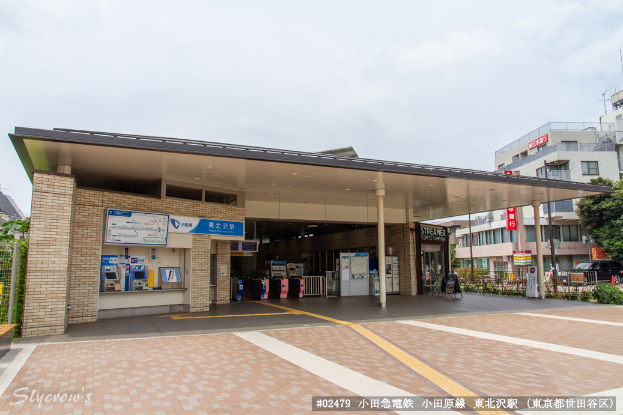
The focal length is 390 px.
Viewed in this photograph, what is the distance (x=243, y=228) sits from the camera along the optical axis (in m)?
13.8

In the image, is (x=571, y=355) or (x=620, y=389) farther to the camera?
(x=571, y=355)

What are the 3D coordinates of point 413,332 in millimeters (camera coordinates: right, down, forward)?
(2288, 2816, 8875)

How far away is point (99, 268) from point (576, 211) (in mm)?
41179

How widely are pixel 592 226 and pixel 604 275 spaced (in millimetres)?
10997

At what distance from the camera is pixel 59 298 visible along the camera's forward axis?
8.33m

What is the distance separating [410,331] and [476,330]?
162 centimetres

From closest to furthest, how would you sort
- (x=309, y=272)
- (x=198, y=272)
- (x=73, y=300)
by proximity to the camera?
(x=73, y=300)
(x=198, y=272)
(x=309, y=272)

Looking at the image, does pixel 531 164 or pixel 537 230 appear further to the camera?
pixel 531 164

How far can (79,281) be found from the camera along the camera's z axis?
990cm

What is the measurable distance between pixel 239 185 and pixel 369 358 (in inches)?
327

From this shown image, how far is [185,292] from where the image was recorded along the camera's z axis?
12.2 m

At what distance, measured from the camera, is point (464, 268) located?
45219mm

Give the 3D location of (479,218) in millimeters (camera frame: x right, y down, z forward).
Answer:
(23380, 1508, 54938)

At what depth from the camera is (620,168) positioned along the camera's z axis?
4128 cm

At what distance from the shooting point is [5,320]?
7891mm

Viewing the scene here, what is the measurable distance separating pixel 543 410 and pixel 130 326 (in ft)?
27.7

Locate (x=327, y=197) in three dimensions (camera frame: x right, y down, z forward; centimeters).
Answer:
(64, -39, 1612)

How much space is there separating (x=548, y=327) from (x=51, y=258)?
11.6 meters

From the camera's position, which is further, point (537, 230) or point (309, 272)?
point (309, 272)

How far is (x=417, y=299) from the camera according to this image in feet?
54.9

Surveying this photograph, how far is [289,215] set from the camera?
55.9 feet

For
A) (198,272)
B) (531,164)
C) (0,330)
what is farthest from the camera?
(531,164)
